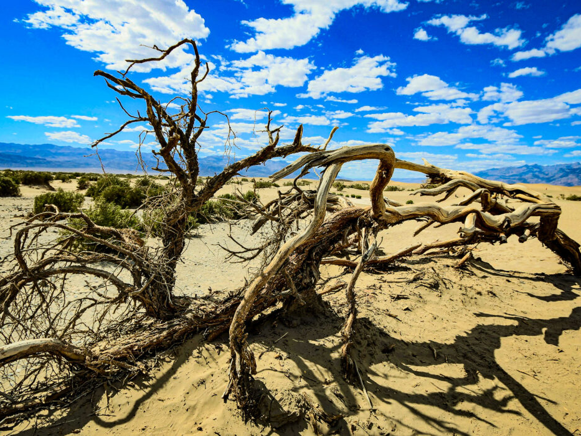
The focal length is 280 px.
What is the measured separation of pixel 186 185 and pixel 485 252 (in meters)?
8.20

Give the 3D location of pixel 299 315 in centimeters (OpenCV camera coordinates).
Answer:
(13, 134, 388)

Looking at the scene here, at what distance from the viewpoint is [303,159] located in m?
2.11

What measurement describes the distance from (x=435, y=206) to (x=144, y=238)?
3.91 m

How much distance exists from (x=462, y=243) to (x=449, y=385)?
13.1ft

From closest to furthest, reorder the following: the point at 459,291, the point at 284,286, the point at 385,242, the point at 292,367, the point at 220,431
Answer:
1. the point at 220,431
2. the point at 292,367
3. the point at 284,286
4. the point at 459,291
5. the point at 385,242

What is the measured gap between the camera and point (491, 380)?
3186 mm

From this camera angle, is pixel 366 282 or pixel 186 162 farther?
pixel 366 282

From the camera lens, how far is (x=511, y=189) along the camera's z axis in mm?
5735

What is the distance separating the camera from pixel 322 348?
3350 millimetres

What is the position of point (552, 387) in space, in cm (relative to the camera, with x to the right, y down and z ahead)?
(289, 188, 311)

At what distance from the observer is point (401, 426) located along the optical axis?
257cm

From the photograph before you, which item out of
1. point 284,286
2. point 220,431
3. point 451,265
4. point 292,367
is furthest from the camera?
point 451,265

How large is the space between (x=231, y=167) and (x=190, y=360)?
7.74ft

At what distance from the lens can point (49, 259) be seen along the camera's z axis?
273 centimetres

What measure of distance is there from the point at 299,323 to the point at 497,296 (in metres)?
3.83

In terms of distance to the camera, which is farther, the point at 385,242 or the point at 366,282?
the point at 385,242

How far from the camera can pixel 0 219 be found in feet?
29.9

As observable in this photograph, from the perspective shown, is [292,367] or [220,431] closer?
[220,431]

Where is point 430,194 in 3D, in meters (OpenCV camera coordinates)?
(2.24, -0.37, 4.49)

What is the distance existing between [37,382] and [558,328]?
21.6 ft

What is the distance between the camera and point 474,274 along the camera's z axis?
5.90m

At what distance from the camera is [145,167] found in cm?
328
